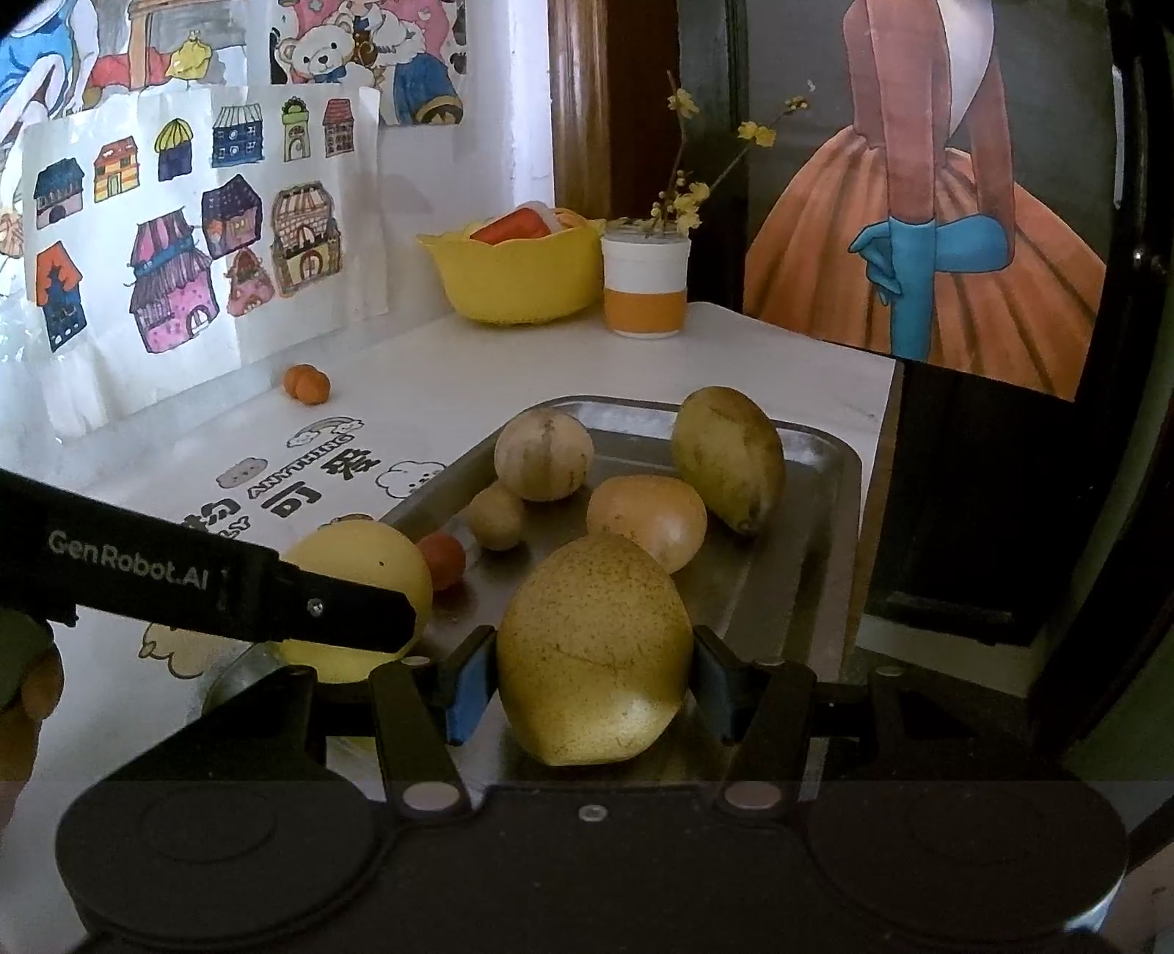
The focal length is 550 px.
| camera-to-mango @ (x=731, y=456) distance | 231 millimeters |
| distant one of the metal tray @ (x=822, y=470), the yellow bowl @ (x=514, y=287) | the yellow bowl |
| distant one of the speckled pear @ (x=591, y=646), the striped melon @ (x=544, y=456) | the striped melon |
